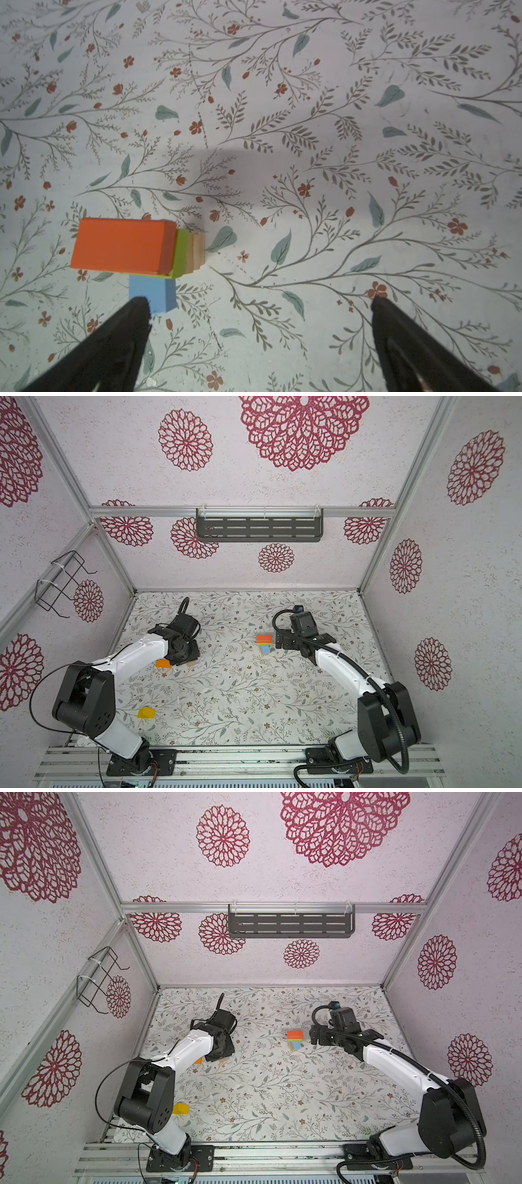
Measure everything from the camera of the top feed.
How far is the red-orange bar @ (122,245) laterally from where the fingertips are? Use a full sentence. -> Relative to the jaws, the side-to-side position of the red-orange bar @ (122,245) is 8.3 centimetres left.
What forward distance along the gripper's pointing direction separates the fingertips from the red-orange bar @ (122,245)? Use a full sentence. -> The approach-axis offset between the TCP and the red-orange bar @ (122,245) is 4.8 centimetres.
